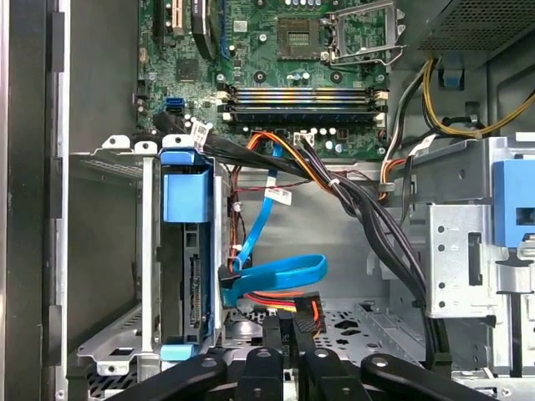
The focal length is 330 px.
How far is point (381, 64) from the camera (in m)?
0.322
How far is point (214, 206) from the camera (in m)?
0.192
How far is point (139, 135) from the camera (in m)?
0.287
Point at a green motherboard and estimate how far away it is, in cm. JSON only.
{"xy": [272, 41], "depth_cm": 32.6}
